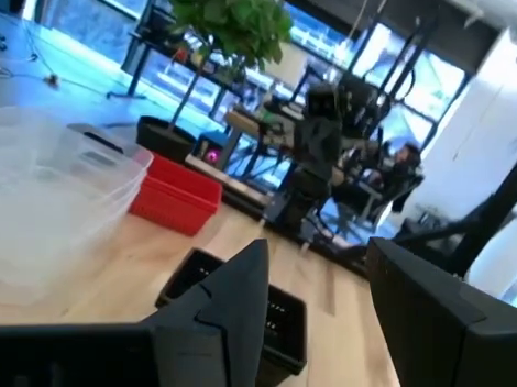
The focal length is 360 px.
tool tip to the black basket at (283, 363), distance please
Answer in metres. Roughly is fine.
approx 0.27 m
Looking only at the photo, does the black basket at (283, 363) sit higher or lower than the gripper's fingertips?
lower
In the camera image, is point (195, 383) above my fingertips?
no
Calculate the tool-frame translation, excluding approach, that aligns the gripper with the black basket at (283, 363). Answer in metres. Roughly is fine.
0.01 m to the left, then 0.21 m down
